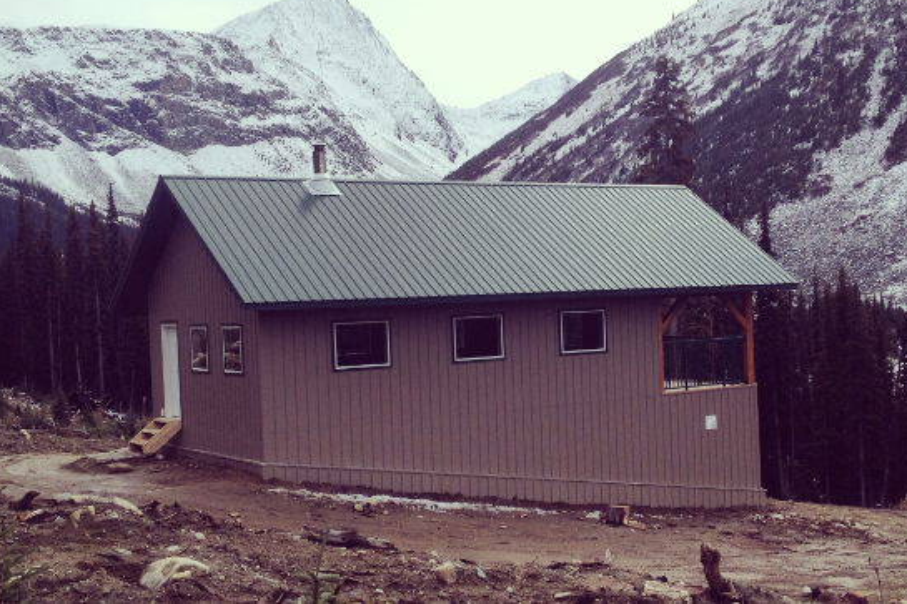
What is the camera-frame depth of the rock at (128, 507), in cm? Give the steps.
Edges: (111, 498), (143, 513)
Real size parallel to the image plane ~ 41.6 cm
Size in pixels = sqrt((143 - 111)**2 + (513 - 498)**2) = 35 px
Focal length ~ 970 px
Depth = focal length * real size / size in pixels = 970 * 41.6 / 35 = 1152.9 cm
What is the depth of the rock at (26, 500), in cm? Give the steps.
Edges: (9, 508), (39, 492)
Real size parallel to the image plane ~ 38.5 cm
Size in pixels = sqrt((39 - 9)**2 + (508 - 492)**2) = 34 px
Depth = focal length * real size / size in pixels = 970 * 38.5 / 34 = 1098.4 cm
